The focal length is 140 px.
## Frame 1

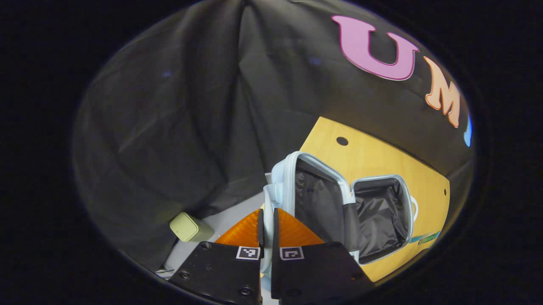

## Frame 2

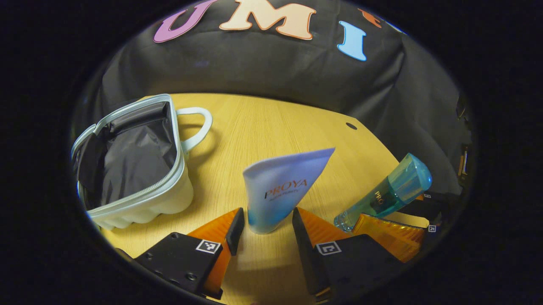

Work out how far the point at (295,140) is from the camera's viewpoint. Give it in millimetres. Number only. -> 300
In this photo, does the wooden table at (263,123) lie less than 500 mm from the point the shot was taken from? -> Yes
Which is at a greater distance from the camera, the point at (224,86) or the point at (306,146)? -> point at (224,86)
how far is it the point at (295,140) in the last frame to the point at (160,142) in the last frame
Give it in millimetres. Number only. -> 283
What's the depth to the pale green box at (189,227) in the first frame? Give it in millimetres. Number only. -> 593
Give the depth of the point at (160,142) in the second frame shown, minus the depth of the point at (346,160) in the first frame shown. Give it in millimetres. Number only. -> -264
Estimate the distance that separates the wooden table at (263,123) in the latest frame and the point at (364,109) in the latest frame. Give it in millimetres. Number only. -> 505
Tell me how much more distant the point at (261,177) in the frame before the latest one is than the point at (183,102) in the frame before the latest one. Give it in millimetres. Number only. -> 608
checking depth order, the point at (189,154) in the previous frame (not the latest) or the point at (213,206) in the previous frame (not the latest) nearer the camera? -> point at (189,154) in the previous frame (not the latest)
